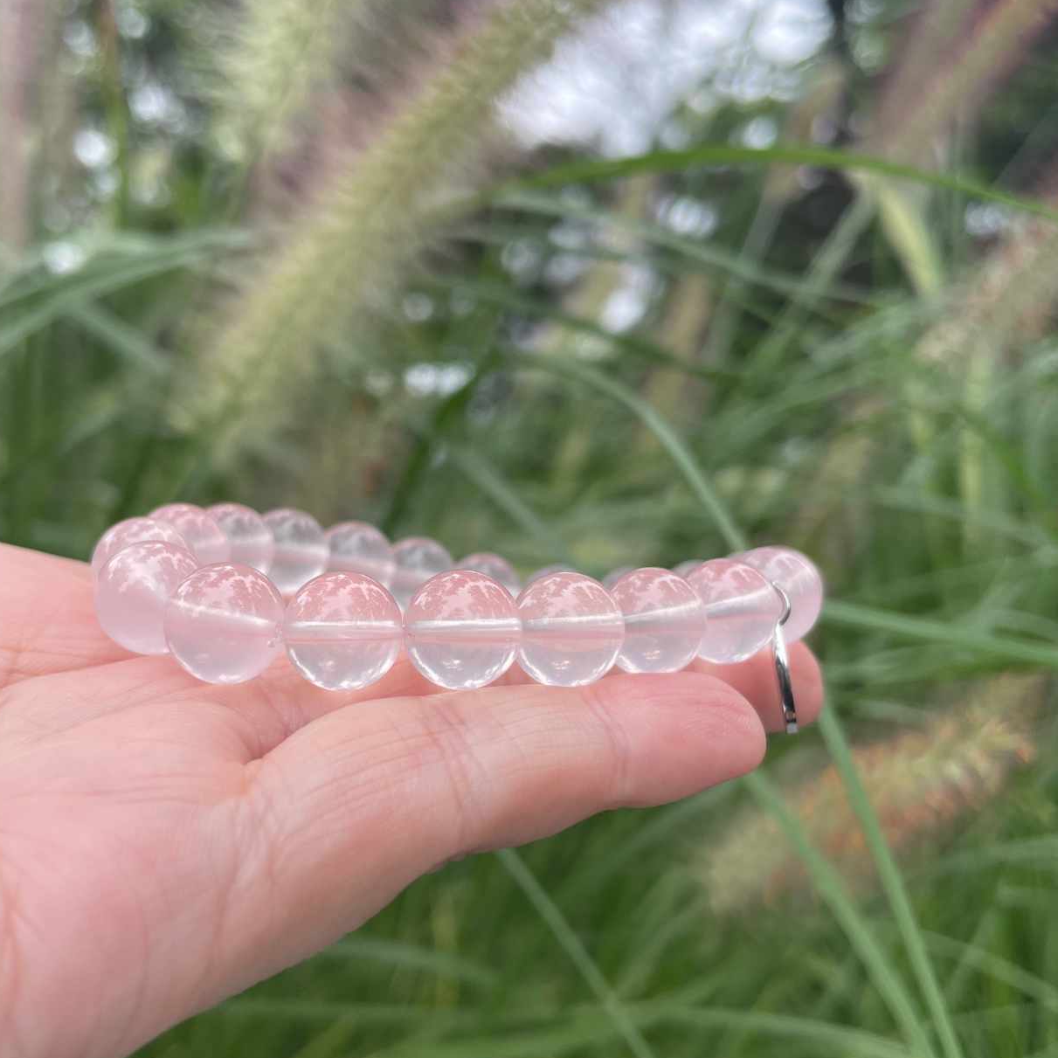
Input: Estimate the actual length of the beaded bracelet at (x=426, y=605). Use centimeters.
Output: 7.0cm, roughly.
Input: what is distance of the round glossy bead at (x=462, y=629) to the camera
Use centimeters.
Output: Looks like 13.7cm.
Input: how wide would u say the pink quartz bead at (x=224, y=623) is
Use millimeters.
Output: Around 12mm across.
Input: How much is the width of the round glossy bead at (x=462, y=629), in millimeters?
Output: Just about 12mm.
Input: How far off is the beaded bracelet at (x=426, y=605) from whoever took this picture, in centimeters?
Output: I'd say 13.8cm.
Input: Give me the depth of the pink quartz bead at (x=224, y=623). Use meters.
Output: The depth is 0.136m.
